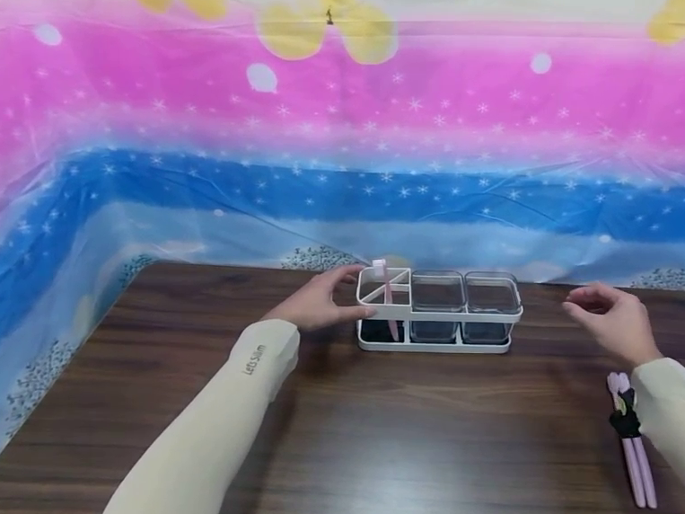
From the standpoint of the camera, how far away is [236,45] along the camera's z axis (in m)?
0.574

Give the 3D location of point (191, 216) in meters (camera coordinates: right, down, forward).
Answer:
(-0.242, -0.075, 0.772)

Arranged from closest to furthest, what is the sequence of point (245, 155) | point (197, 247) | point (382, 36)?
point (382, 36), point (245, 155), point (197, 247)

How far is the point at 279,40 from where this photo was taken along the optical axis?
1.834 ft

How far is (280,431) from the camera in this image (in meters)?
0.572

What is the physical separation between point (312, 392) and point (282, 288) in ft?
0.714

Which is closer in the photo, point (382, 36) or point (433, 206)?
point (382, 36)

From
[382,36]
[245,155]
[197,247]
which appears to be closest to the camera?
[382,36]

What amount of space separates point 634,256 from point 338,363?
52.9cm

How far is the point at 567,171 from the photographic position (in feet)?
2.091

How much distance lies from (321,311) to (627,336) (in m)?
0.355

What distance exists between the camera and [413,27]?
1.763 feet

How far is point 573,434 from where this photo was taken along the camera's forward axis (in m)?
0.553

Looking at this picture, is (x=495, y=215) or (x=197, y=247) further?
(x=197, y=247)

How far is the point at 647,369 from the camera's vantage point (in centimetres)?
43.0

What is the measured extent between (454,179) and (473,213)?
75 millimetres

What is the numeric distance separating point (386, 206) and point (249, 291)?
27.3 centimetres

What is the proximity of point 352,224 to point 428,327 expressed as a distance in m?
0.219

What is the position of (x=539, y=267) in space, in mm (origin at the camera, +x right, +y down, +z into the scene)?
(338, 21, 737)

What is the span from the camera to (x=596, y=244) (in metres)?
0.689

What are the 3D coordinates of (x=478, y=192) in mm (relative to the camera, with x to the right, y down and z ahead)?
(212, -113, 680)

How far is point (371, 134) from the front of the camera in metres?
0.626
